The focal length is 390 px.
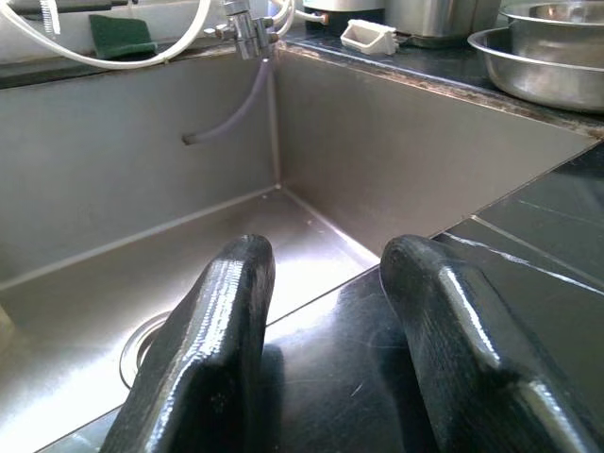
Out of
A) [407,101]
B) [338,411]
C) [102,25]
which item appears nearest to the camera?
[338,411]

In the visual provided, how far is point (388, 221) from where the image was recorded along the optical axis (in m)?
0.441

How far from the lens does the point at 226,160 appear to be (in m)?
0.563

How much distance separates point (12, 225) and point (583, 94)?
0.565 m

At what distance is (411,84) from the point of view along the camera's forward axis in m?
0.349

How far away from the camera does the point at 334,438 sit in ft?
0.254

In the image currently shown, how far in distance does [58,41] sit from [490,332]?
1.657 feet

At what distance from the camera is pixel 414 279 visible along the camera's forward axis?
0.266 feet

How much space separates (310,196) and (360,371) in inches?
18.90

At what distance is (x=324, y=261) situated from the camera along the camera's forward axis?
49.9 cm

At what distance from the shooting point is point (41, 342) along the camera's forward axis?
40.6 cm

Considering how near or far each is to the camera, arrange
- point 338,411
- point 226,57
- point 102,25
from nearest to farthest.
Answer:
point 338,411 < point 102,25 < point 226,57

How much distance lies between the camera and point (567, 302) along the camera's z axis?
4.36 inches

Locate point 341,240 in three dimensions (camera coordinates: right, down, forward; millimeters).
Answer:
(49, 20, 521)

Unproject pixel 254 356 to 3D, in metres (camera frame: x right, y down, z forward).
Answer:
(-0.010, 0.025, 0.073)

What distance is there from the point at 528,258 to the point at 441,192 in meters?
0.245

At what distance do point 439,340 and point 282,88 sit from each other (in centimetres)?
50.0

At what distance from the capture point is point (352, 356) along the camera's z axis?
0.307 feet

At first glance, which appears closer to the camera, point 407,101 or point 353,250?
point 407,101

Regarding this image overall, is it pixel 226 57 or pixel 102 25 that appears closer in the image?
pixel 102 25

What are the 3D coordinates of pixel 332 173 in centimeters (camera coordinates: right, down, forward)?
(3.6, -6.9, 49.7)

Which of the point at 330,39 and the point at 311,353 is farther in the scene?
the point at 330,39

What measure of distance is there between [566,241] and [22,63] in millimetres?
488
